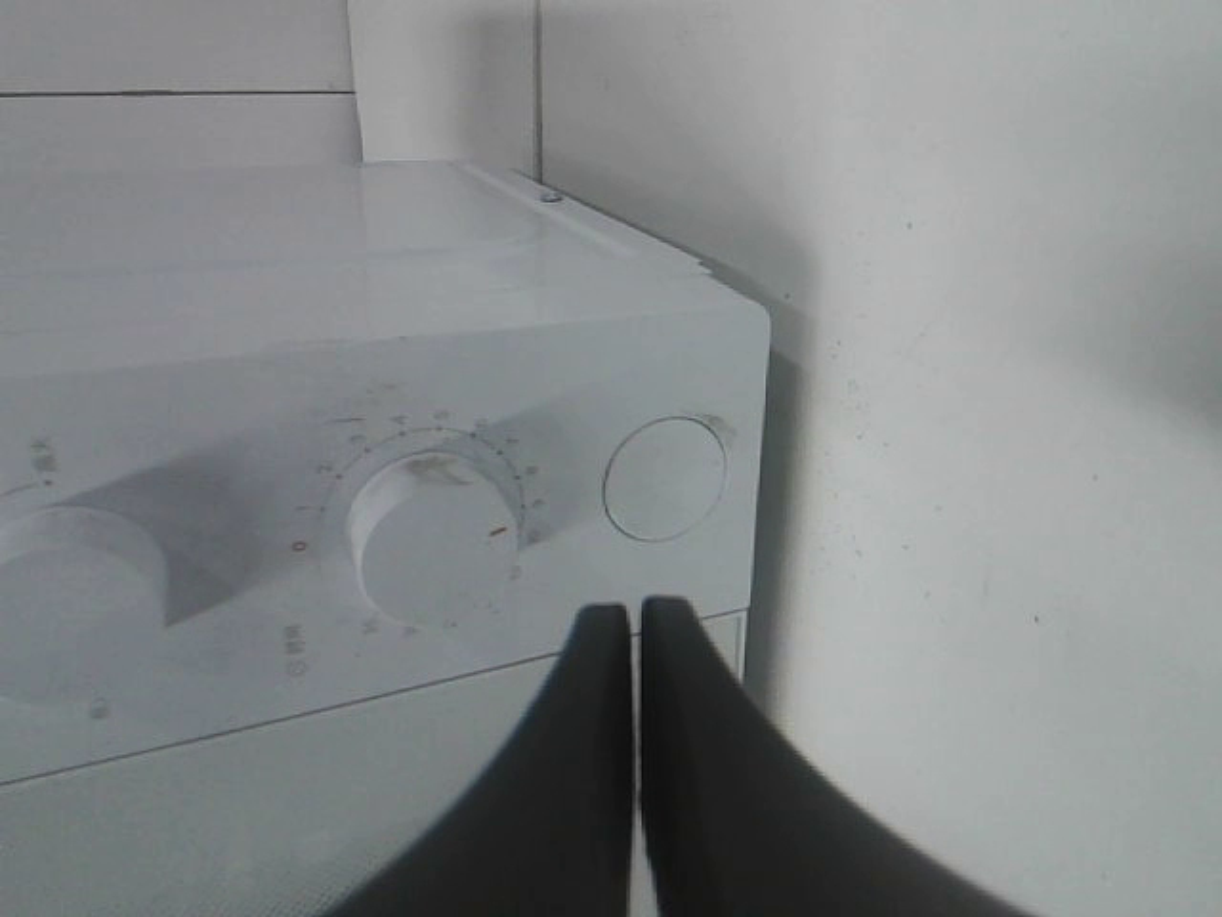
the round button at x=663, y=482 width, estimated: 3 cm
